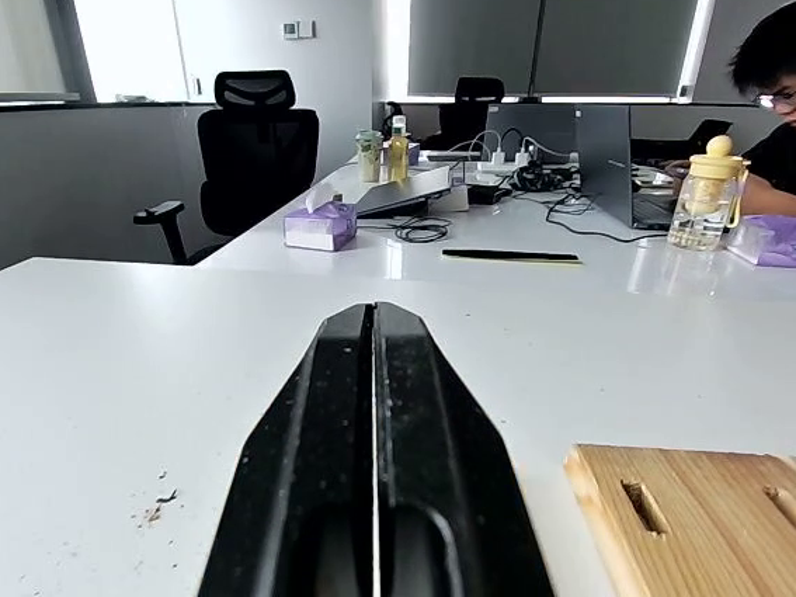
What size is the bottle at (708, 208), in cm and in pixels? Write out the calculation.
True span ≈ 18.1 cm
Opposite edges: (697, 249), (729, 138)
Apparent span = √((729 - 697)² + (249 - 138)²) = 116 px
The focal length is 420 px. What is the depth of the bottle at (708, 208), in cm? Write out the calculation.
Distance = focal length · true span / apparent span = 420 · 18.1 / 116 = 65.5 cm
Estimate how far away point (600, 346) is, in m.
0.454
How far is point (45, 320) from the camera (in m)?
0.489
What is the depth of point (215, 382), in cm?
38.8
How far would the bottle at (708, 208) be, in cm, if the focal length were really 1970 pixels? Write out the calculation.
Distance = focal length · true span / apparent span = 1970 · 18.1 / 116 = 307.4 cm
